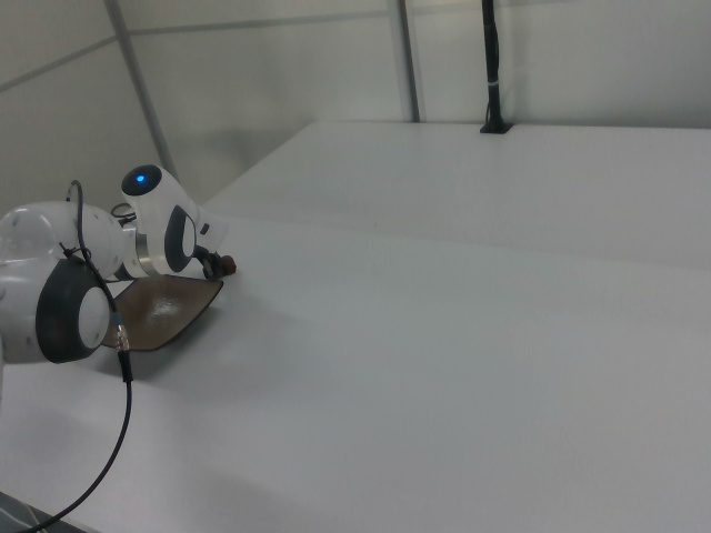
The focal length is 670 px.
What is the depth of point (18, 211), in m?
0.791
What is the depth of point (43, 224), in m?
0.783
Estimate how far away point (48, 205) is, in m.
0.810
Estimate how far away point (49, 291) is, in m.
0.714
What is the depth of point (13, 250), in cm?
77.7
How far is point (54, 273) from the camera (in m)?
0.735
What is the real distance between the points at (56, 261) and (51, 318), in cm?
8.6
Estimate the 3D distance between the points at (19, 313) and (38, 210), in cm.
14.4
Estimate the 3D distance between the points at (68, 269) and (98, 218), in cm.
14.2
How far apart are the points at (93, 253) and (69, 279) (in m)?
0.117
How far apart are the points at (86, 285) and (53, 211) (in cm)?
12.6
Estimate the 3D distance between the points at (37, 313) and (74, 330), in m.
0.041
